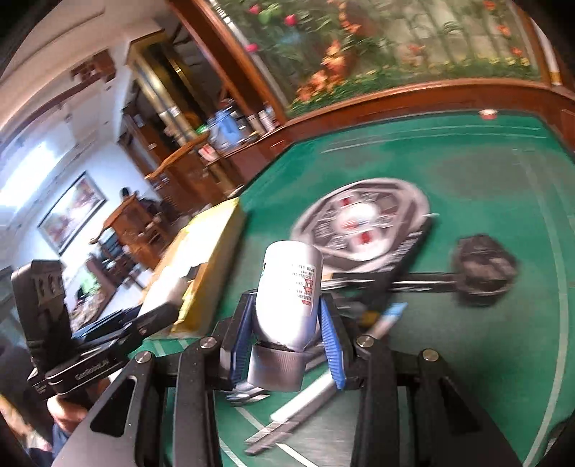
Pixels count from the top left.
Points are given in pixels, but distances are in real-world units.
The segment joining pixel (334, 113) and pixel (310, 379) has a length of 1.40m.
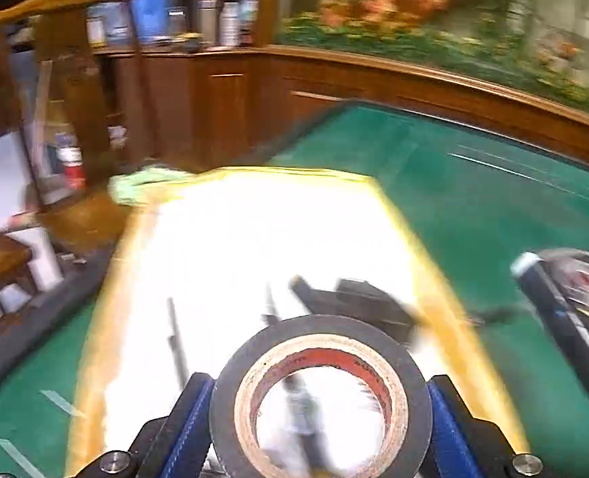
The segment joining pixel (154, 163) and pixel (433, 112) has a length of 0.88m.
